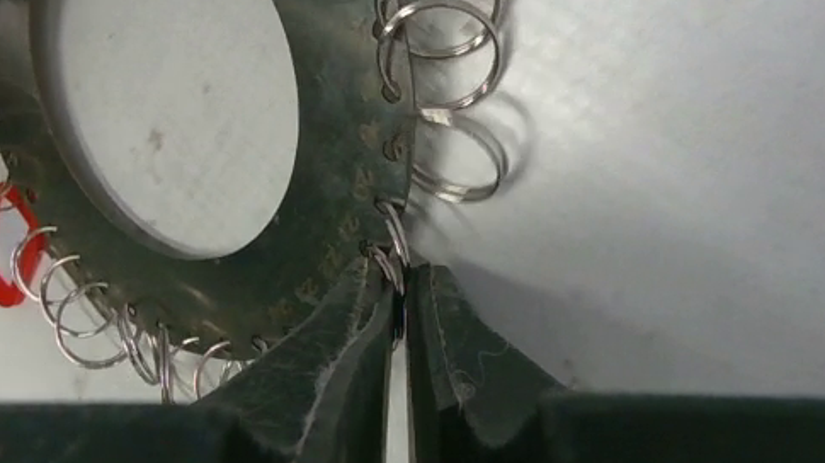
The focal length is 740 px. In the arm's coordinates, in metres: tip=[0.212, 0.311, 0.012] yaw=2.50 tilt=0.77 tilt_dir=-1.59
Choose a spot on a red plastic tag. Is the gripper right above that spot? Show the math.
Red plastic tag: pixel (11, 223)
Going straight down, the gripper lands at: (416, 262)
Offset right in the image ≈ -0.141 m
Offset up in the image ≈ -0.015 m (measured parallel to the ground, though from here the point appears above the landing spot)
Image right, in the arm's axes = (cos(yaw), sin(yaw)) = (cos(2.50), sin(2.50)) = (-0.801, 0.598)
Image up, in the arm's axes = (-sin(yaw), cos(yaw)) = (-0.598, -0.801)
Move = offset right × image right + offset up × image up = -0.141 × (-0.801, 0.598) + (-0.015) × (-0.598, -0.801) = (0.122, -0.072) m
New position = tip + move = (0.212, 0.311) + (0.122, -0.072) = (0.334, 0.239) m
Distance to move = √(0.122² + (-0.072)²) = 0.142 m
Lined up (within 0.02 m)? 0.142 ≥ 0.02, so no
